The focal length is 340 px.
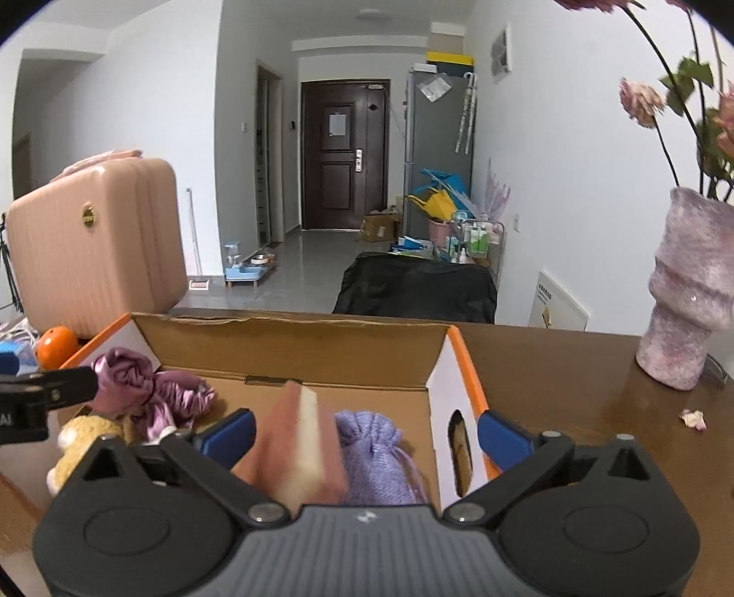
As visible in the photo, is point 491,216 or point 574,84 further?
point 491,216

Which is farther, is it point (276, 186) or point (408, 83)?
point (276, 186)

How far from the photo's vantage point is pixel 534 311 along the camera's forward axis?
1257 mm

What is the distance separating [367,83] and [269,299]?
3.18m

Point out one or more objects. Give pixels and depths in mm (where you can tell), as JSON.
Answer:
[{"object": "petal", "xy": [693, 418]}, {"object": "mauve vase", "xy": [693, 293]}, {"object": "lilac knit pouch", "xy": [374, 451], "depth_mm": 194}, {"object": "red-brown sponge", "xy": [298, 445]}]

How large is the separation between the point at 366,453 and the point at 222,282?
282.8 centimetres

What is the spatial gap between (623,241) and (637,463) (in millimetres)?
906

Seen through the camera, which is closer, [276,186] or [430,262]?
[430,262]

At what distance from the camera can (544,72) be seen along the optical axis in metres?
0.97

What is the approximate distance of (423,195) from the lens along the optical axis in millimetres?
2428

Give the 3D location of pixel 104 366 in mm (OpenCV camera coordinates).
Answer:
(-183, 24, 184)

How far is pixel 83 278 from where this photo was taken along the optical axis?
1.006 feet

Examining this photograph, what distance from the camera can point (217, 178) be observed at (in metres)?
2.26

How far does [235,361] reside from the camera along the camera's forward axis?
0.31 metres

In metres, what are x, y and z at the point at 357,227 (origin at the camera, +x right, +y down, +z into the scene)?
(-0.145, -1.411, 4.485)

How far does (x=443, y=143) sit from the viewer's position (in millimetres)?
2380

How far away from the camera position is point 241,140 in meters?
2.52

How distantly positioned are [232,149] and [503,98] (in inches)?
83.25
